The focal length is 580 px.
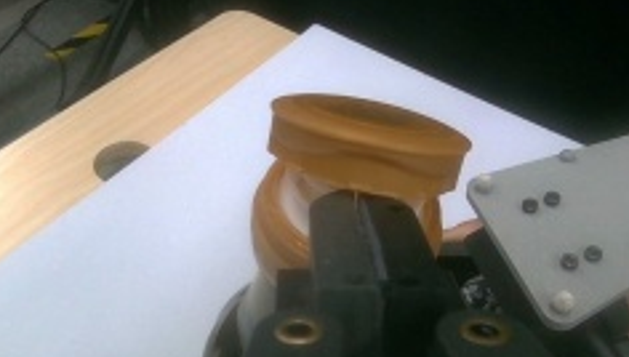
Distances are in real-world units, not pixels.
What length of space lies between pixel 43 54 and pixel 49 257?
139.5 centimetres

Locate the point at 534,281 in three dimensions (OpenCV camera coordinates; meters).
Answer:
(0.059, 0.028, 0.157)

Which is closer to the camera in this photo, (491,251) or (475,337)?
(475,337)

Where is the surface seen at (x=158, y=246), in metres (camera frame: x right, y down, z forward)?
(-0.106, 0.046, 0.387)

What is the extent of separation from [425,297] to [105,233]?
349mm

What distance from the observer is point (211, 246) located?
394 mm

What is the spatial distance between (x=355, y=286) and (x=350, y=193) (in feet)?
0.122

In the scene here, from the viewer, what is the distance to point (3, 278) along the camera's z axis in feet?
1.158

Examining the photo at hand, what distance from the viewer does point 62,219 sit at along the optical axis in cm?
39.0

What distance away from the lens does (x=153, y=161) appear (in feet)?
1.445

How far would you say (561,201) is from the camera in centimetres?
17.4

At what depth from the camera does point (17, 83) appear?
148.9 cm

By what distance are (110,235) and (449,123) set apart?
1.000 ft

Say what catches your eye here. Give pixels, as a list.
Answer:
- brown cap [366,142]

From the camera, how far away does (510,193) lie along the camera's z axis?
17.8 centimetres

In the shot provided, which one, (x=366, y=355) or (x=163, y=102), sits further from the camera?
(x=163, y=102)

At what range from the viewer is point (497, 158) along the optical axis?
19.58 inches
